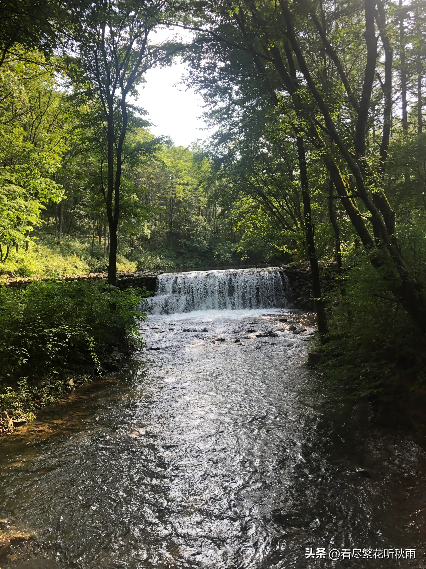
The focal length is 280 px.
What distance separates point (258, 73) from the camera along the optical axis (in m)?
6.89

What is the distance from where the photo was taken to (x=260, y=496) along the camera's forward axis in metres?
2.77

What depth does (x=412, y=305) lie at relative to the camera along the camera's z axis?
3361 millimetres

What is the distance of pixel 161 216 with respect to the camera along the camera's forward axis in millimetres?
38812

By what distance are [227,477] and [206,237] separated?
133ft

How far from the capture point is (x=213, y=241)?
42.0m

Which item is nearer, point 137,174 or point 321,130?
point 321,130

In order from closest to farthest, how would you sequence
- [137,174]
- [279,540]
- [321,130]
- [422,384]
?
[279,540] → [422,384] → [321,130] → [137,174]

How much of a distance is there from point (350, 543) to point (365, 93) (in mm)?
5550

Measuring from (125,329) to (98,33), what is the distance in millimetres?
7636

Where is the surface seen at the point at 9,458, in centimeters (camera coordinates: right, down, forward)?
(-236, 202, 330)

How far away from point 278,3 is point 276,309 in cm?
1154

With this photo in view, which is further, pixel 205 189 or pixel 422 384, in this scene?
pixel 205 189

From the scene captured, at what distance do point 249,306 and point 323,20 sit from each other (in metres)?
11.5

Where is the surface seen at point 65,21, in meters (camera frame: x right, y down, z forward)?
(-2.74, -4.89, 5.29)

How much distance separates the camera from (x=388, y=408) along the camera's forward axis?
11.8ft

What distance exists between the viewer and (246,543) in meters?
2.27

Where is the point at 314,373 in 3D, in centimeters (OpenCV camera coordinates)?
(208, 182, 582)

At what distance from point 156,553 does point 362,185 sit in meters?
4.67

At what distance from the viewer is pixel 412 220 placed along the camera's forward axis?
691 cm

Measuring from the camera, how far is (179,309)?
1569 centimetres

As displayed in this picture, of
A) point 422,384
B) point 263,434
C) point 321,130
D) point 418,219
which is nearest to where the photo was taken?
point 422,384

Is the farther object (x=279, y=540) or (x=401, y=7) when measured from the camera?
(x=401, y=7)
